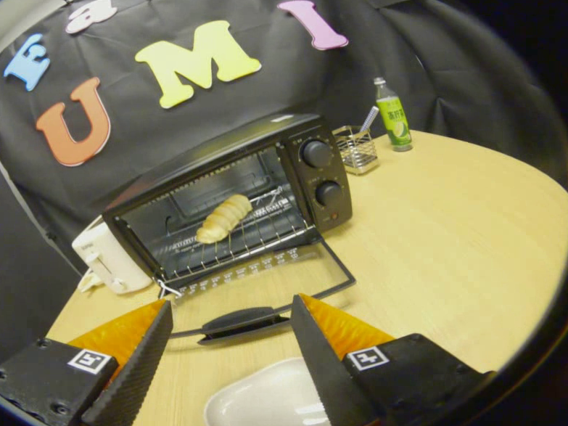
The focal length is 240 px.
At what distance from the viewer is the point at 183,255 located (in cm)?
35.8

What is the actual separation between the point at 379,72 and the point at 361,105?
200 mm

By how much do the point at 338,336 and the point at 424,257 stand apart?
0.223 metres

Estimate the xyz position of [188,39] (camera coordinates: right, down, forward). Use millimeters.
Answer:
(-268, -675, 536)

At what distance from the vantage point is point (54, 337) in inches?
9.96

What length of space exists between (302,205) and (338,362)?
0.858 ft

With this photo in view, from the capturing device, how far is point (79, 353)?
1.80 inches

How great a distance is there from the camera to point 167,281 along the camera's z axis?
309 mm

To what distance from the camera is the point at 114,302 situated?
0.336 meters

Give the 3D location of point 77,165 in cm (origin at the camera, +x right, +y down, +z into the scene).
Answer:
(-67.9, -19.6, 56.1)

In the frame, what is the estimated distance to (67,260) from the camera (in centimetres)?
65.0

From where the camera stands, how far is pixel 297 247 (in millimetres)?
351

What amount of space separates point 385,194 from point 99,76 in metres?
0.941

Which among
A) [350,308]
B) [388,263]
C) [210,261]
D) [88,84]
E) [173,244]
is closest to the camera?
[350,308]

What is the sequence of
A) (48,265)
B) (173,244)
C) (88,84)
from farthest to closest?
(48,265)
(88,84)
(173,244)

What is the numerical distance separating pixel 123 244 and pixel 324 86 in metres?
0.758

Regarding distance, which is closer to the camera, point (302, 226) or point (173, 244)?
point (302, 226)

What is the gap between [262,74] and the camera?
623 millimetres

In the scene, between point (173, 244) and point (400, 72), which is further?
point (400, 72)

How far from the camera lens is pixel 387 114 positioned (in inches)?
18.54

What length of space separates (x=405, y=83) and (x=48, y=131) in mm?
1370

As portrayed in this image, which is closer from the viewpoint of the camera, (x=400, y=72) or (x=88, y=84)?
(x=88, y=84)

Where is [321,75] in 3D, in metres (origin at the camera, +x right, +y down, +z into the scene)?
(0.154, -0.513, 0.654)
